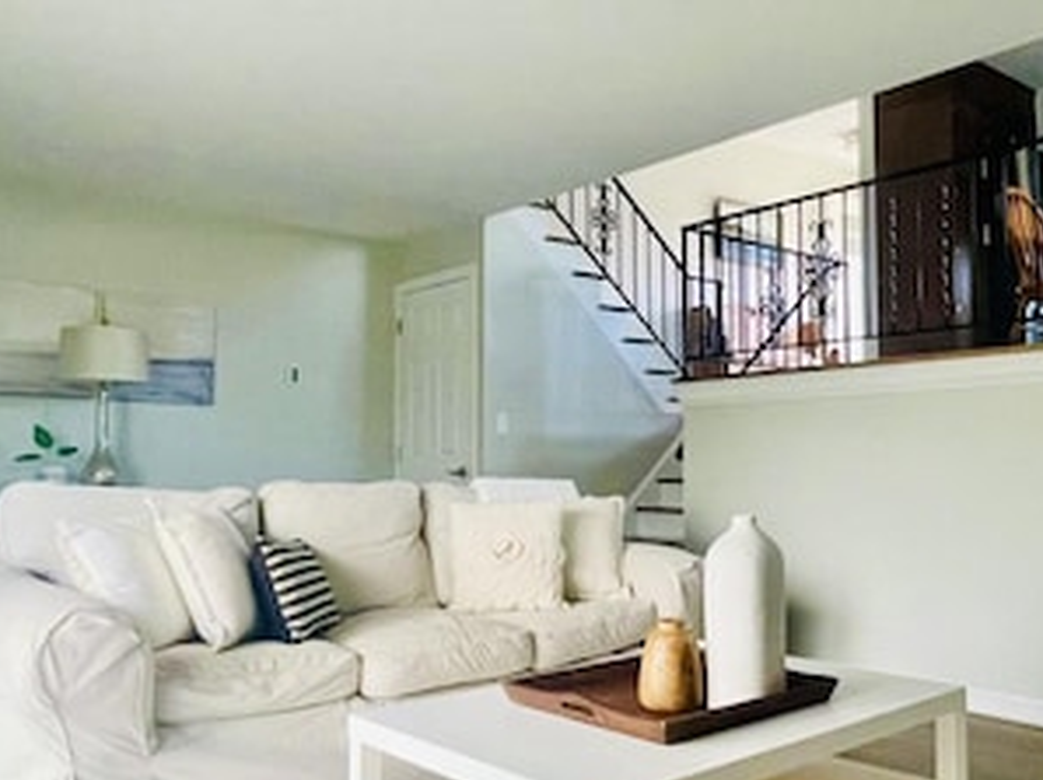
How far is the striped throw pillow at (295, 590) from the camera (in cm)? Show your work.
Edges: (295, 539), (295, 643)
Actual span ≈ 28.7 cm
Apparent span = 643 - 539 = 104 px
Focal length ≈ 960 px
Depth = focal length * actual span / apparent span = 960 * 28.7 / 104 = 264.9 cm
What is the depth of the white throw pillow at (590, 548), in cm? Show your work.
Edges: (594, 496), (594, 600)
Actual span ≈ 37.7 cm
Apparent span = 600 - 496 = 104 px
Depth = focal length * actual span / apparent span = 960 * 37.7 / 104 = 348.0 cm
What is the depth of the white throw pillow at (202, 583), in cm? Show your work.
Edges: (177, 496), (238, 644)
Actual span ≈ 42.4 cm
Apparent span = sqrt((238 - 177)^2 + (644 - 496)^2) = 160 px
Depth = focal length * actual span / apparent span = 960 * 42.4 / 160 = 254.4 cm
